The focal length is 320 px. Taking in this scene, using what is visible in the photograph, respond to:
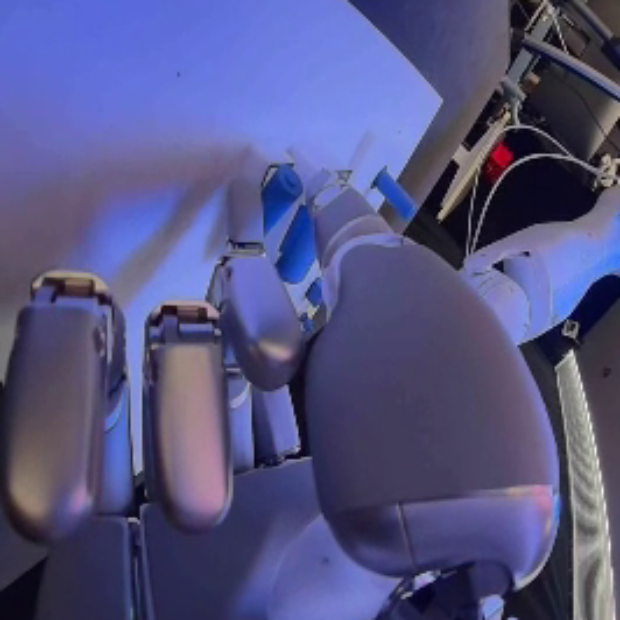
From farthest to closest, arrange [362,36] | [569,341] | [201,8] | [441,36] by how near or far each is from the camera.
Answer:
[569,341]
[441,36]
[362,36]
[201,8]

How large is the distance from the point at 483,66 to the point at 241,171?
425 millimetres

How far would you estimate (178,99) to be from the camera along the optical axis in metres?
0.086

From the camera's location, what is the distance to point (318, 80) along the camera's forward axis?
13.3 cm

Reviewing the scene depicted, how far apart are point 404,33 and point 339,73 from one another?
0.066m

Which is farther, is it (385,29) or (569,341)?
(569,341)

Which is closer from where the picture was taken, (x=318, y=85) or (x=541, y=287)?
(x=318, y=85)

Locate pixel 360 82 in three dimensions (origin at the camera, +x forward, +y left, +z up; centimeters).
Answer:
(16.0, -3.0, 10.4)

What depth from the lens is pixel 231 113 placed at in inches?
4.25

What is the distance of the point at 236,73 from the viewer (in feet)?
0.318

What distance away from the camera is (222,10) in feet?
0.249

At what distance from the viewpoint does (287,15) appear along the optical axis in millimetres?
94

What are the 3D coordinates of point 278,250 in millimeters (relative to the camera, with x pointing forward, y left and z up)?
(184, 19, 28)

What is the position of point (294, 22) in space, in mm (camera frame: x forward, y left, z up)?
(99, 5, 87)

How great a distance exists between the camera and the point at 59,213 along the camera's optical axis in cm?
7.6

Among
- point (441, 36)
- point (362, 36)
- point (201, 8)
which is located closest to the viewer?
point (201, 8)

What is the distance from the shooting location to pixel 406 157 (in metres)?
0.323

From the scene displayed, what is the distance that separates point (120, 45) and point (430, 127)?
35.8 cm

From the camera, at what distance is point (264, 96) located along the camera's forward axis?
4.53 inches

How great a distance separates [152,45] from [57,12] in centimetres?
2.9

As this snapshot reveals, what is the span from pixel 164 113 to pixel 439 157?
0.529m

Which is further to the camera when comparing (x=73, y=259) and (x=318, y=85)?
(x=318, y=85)
